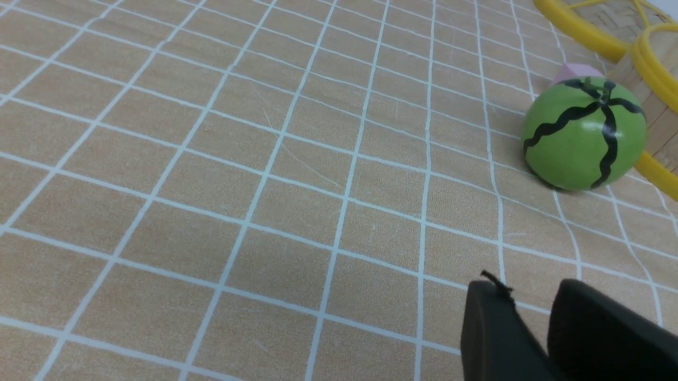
the spot at 190,276 range from camera: 21.4cm.
the spot at 190,276 distance from the spot at 430,24: 35.7cm.
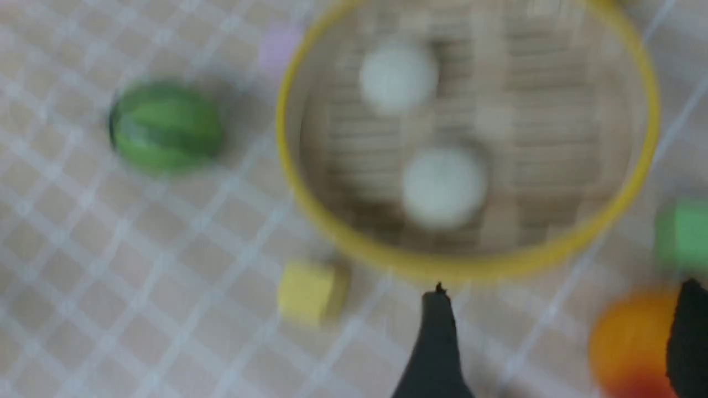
the spot at 116,216 range from camera: 44.8cm.
the spot at 246,121 distance from the spot at 53,379: 26.9cm.
